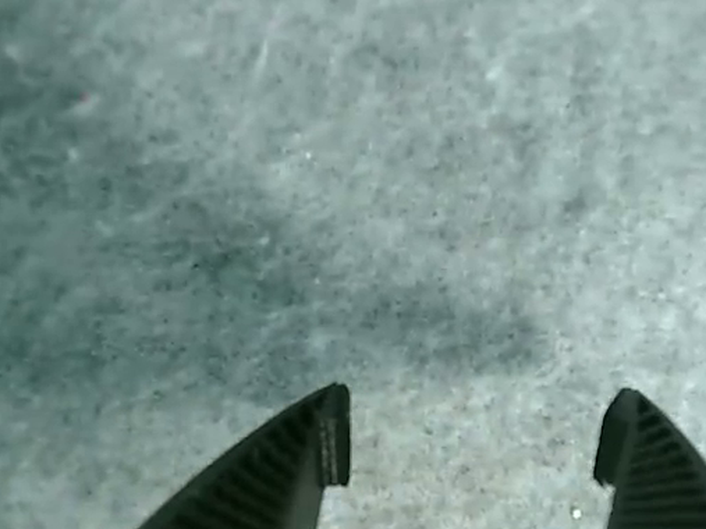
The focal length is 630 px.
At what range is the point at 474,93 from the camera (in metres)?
0.128

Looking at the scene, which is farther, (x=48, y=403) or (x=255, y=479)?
(x=48, y=403)

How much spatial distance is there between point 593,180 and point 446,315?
4.2 cm

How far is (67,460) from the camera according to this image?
14.2cm

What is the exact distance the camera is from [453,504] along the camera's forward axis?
14.2cm

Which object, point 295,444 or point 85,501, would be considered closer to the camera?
point 295,444

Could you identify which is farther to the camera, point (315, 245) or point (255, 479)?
point (315, 245)

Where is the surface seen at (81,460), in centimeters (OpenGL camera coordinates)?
(-5.9, -4.3, -14.2)

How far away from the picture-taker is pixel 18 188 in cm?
13.5

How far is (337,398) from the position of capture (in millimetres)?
115

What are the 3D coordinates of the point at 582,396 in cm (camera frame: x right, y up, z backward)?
(5.1, -2.9, -13.6)

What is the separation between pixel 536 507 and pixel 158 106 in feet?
0.396

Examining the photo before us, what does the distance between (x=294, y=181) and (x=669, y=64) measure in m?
0.080

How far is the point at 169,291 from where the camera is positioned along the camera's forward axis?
137 mm

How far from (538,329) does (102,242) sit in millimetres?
94

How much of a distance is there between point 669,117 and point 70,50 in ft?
0.400

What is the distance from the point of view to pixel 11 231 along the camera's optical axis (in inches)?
5.36

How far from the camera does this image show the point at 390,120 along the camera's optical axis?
0.130 m

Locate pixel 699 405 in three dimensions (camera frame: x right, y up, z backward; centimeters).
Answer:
(7.8, -3.2, -13.6)

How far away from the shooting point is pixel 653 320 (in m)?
0.133

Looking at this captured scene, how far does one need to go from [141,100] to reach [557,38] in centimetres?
8.5
